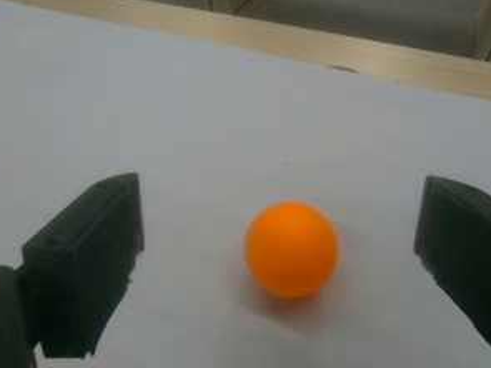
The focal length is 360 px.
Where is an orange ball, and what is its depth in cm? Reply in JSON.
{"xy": [290, 248], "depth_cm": 14.5}
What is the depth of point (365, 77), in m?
0.282
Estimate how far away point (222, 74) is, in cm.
29.2
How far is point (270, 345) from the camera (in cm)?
15.2
